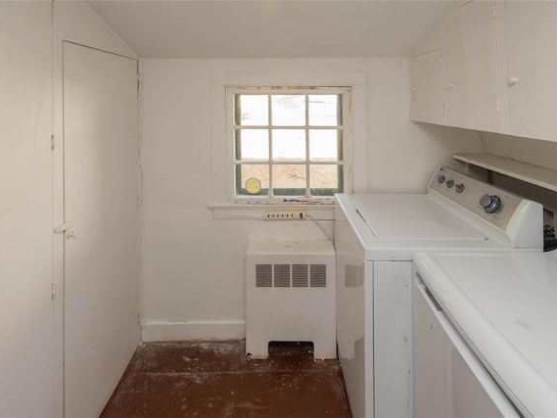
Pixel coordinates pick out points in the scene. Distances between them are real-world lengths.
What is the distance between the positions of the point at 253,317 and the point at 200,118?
127 cm

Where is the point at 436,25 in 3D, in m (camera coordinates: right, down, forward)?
(0.80, -0.93, 2.16)

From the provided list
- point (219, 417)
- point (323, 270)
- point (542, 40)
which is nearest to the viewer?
point (542, 40)

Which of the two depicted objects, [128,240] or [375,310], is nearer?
[375,310]

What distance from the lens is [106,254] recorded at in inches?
86.2

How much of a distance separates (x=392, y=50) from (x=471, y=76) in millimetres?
912

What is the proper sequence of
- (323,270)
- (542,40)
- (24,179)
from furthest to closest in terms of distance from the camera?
(323,270)
(24,179)
(542,40)

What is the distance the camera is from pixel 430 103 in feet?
7.37

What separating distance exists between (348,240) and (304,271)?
591mm

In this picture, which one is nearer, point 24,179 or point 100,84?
point 24,179

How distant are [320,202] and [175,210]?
938 millimetres

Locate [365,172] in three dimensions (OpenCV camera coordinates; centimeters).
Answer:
(55, -23, 271)

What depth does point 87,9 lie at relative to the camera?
1.93 m

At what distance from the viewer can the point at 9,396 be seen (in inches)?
53.5

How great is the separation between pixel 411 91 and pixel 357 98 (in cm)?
33

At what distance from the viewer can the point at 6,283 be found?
4.44 ft

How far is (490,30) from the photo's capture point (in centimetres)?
152

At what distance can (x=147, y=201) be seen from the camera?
2.76 m

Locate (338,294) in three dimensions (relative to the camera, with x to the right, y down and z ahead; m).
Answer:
(0.34, 0.48, 2.41)

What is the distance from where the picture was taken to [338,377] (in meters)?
2.39

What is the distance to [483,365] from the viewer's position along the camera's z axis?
0.96 metres

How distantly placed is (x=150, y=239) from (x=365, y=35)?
5.88 feet

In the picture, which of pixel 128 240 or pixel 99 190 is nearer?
pixel 99 190
